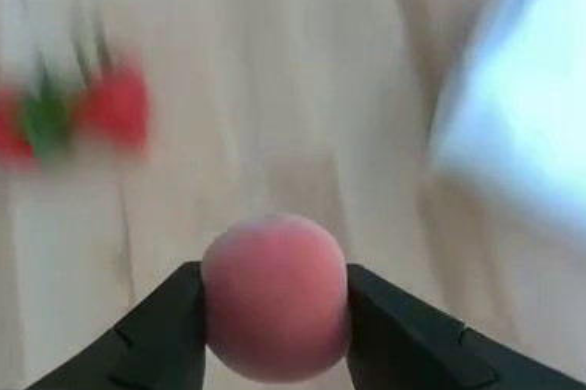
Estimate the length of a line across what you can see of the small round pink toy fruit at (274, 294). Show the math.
Real size ~ 3.1 cm
Opposite edges: (272, 217), (278, 381)
Size in the image = sqrt((278 - 272)**2 + (381 - 217)**2) = 164 px
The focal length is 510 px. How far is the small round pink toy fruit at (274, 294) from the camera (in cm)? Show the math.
Depth = focal length * real size / size in the image = 510 * 3.1 / 164 = 9.6 cm
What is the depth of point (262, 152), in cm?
20.8
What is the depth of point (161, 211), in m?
0.204
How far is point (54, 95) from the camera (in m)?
0.184
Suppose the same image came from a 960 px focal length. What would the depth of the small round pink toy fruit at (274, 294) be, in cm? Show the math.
Depth = focal length * real size / size in the image = 960 * 3.1 / 164 = 18.1 cm
